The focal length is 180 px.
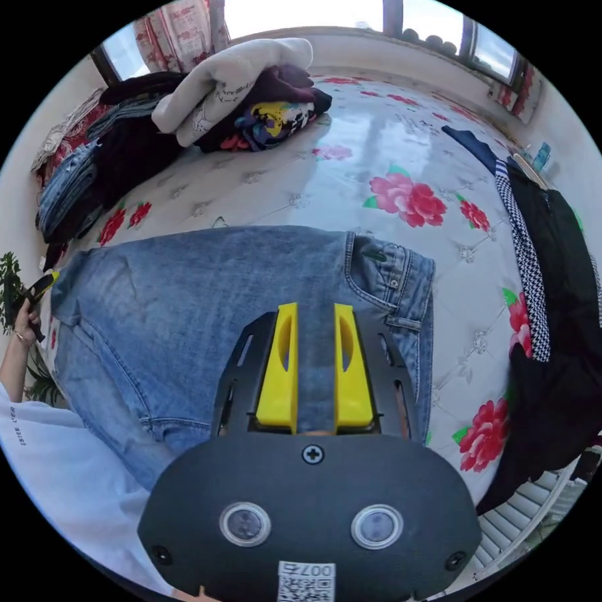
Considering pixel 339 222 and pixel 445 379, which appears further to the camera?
pixel 339 222

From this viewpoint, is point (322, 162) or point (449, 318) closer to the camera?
point (449, 318)

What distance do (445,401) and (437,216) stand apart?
0.293m

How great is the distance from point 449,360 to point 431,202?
0.891 ft

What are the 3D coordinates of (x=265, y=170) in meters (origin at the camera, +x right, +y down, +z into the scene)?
(-0.071, -0.255, 0.312)

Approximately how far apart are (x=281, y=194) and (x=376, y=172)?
18.6cm

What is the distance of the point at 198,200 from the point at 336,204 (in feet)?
0.879

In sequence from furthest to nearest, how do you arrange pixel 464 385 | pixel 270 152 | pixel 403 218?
pixel 270 152
pixel 403 218
pixel 464 385

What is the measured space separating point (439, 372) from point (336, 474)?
0.228 metres

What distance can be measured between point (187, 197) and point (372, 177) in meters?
0.371

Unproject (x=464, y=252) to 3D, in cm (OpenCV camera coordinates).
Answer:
(26.7, -8.3, 22.8)

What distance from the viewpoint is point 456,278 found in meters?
0.218

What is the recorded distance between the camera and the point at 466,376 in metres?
0.178

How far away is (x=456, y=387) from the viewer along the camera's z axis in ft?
0.577

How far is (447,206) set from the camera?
256 millimetres

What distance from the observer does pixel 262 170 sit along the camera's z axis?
0.313 meters

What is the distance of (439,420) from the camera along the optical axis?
16.7 centimetres

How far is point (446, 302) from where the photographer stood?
8.27 inches

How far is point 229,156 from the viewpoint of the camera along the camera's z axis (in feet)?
1.135

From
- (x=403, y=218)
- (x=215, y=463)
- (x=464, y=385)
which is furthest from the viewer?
(x=403, y=218)

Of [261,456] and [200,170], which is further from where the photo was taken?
[200,170]

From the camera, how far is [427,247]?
23.6 cm

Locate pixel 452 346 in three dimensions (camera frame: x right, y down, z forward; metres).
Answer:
(0.203, 0.058, 0.192)
